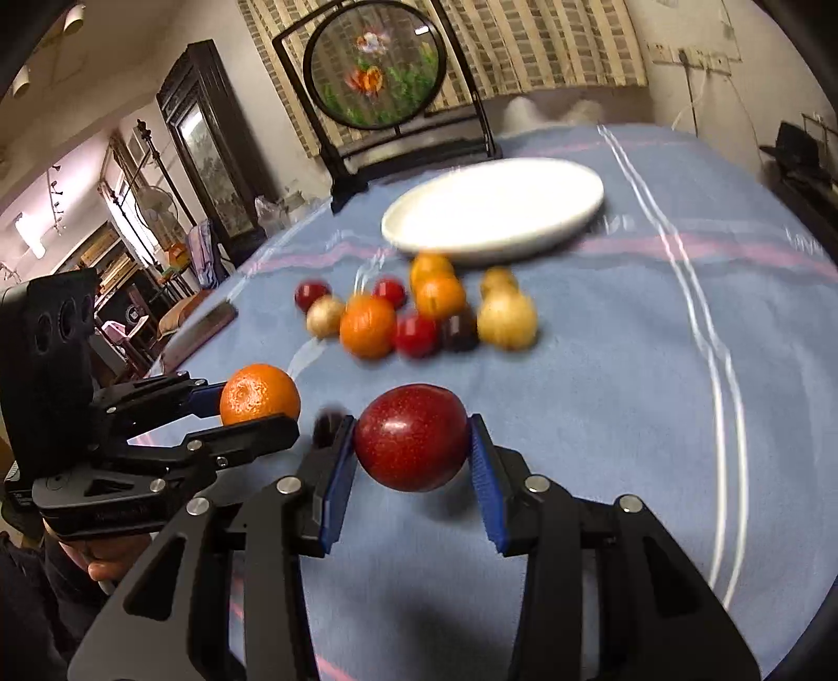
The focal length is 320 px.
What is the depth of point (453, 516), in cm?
13.7
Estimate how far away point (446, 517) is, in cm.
13.8
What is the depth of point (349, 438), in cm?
10.6
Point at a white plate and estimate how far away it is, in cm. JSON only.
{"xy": [504, 209], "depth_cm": 34.7}
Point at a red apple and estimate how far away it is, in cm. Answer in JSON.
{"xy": [411, 434], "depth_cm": 9.8}
